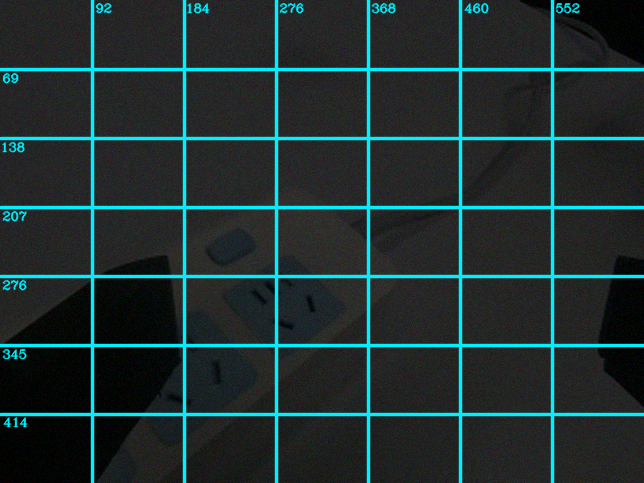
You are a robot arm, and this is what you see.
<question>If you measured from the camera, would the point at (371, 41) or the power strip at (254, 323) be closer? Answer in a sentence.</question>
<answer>The nearer to the camera, of the point at (371, 41) and the power strip at (254, 323), is the power strip at (254, 323).</answer>
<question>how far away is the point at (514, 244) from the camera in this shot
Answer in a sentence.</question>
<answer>The z-distance from the camera to the point at (514, 244) is 25.2 centimetres.</answer>
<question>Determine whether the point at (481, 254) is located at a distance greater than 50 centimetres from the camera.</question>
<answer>no</answer>
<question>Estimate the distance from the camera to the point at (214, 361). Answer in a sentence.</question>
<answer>The image puts the point at (214, 361) at a depth of 15.0 centimetres.</answer>
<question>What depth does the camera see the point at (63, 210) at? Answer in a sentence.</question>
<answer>Measured from the camera, the point at (63, 210) is 21.6 centimetres away.</answer>
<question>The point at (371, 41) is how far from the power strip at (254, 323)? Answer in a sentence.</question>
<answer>The 3D distance between the power strip at (254, 323) and the point at (371, 41) comes to 31.2 centimetres.</answer>
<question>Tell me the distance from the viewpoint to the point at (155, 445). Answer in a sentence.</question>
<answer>In this image, the depth of the point at (155, 445) is roughly 13.0 centimetres.</answer>
